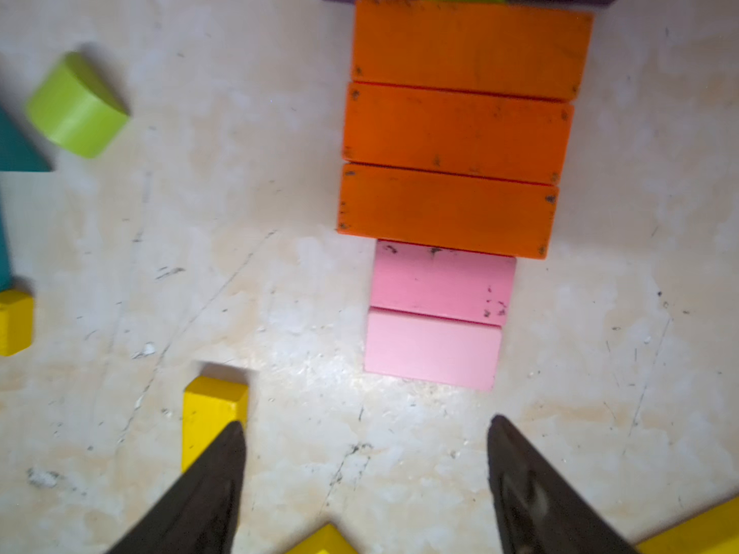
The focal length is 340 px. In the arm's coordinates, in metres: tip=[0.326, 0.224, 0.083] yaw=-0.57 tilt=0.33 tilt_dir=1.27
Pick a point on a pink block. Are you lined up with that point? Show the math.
Pink block: pixel (420, 347)
Spot straight below the gripper: (373, 348)
Gap right in the image ≈ 0.022 m
Gap up in the image ≈ 0.001 m
Image right, in the arm's axes = (cos(yaw), sin(yaw)) = (cos(-0.57), sin(-0.57)) = (0.842, -0.540)
Image up, in the arm's axes = (-sin(yaw), cos(yaw)) = (0.540, 0.842)
Move = gap right · image right + gap up · image up = 0.022 · (0.842, -0.540) + 0.001 · (0.540, 0.842) = (0.019, -0.011) m
Target = tip + move = (0.326, 0.224) + (0.019, -0.011) = (0.345, 0.213) m
Length of the move = √(0.019² + (-0.011)²) = 0.022 m
Lined up (within 0.02 m)? 0.022 ≥ 0.02, so no
